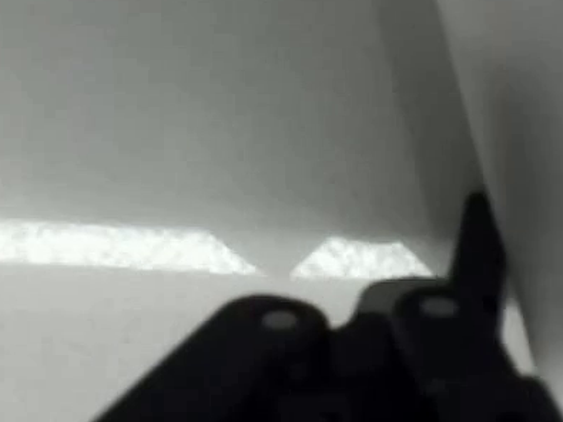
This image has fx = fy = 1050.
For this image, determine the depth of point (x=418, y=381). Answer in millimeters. 110 mm
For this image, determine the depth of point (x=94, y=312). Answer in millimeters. 175 mm
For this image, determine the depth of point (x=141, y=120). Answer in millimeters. 162 mm
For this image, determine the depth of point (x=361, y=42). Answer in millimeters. 157 mm
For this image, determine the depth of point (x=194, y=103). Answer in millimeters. 161 mm
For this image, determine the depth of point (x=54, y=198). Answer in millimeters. 167 mm
